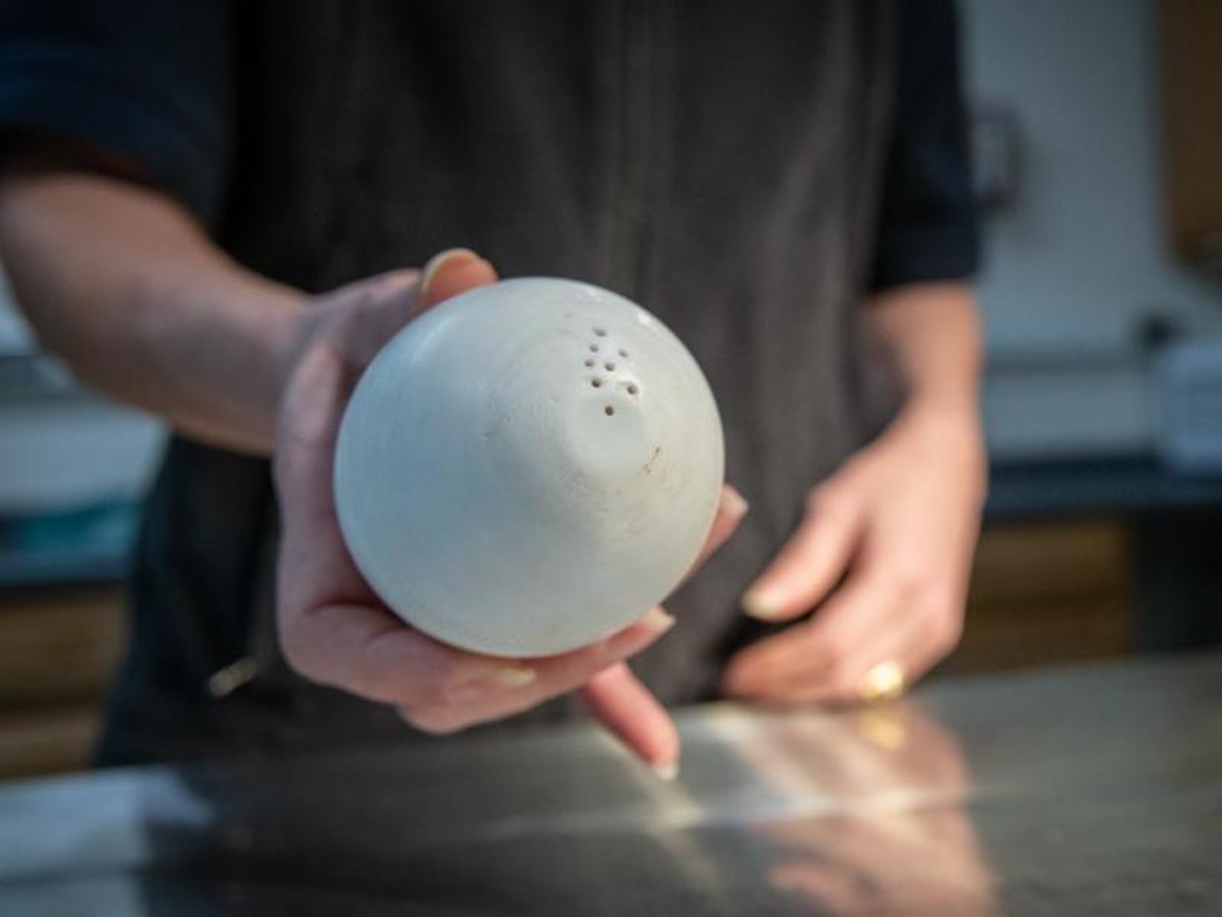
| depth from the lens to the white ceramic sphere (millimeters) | 430 |
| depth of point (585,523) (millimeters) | 435 |
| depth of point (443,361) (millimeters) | 439 |
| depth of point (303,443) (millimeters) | 489 |
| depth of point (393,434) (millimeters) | 441 |
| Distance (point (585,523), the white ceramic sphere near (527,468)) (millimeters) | 19 |
